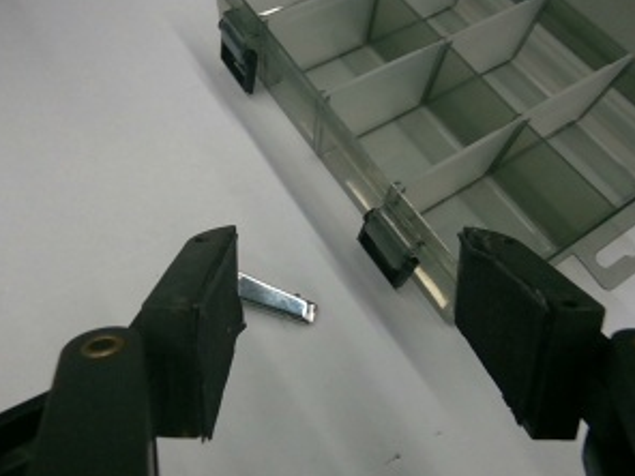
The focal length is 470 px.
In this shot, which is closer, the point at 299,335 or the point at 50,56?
the point at 299,335

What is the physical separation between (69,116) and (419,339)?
0.620 feet

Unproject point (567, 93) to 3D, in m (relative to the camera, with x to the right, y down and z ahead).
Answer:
(0.100, -0.058, 0.187)

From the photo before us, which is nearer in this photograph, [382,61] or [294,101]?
[294,101]

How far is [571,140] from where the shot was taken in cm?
22.9

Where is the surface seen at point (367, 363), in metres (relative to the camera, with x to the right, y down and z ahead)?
(0.019, 0.048, 0.179)

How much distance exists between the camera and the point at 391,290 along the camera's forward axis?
19.2 cm

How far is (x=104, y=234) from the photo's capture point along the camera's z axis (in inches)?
7.63

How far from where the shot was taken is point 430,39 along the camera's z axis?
0.21 meters

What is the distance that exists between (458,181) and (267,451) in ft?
0.43

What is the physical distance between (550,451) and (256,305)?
4.73 inches

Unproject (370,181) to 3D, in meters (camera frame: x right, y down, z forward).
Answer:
(0.020, -0.022, 0.177)

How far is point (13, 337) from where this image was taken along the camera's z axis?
0.572ft

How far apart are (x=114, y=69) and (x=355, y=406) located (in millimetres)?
197

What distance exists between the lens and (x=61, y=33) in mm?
241

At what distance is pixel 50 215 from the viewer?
0.20m

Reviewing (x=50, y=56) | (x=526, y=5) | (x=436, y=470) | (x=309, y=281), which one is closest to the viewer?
(x=436, y=470)

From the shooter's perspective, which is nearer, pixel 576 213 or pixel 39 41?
pixel 576 213

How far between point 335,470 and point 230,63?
7.24 inches

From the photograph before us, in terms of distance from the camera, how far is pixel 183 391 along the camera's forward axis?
2.46 inches

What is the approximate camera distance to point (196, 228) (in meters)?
0.20

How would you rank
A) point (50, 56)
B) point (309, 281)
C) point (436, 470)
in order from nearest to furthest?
point (436, 470) → point (309, 281) → point (50, 56)

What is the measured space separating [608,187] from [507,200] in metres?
0.05
